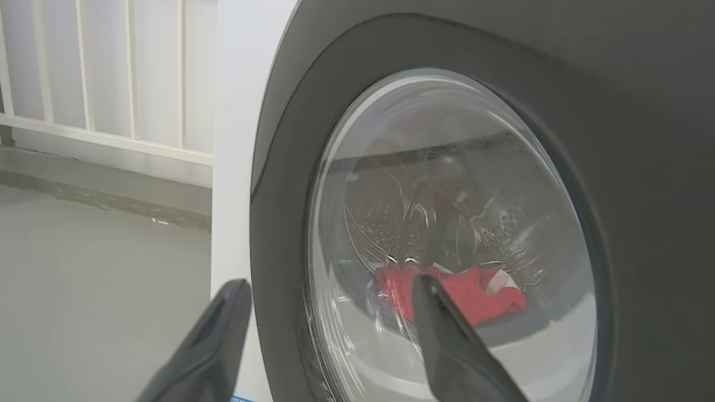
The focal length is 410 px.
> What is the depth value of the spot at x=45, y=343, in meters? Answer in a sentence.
Seen from the camera, the spot at x=45, y=343 lies at a depth of 0.777 meters.
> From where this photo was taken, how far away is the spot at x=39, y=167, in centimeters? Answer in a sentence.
The estimated depth of the spot at x=39, y=167 from the camera is 148.6 centimeters.
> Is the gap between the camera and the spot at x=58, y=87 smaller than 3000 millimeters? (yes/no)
yes
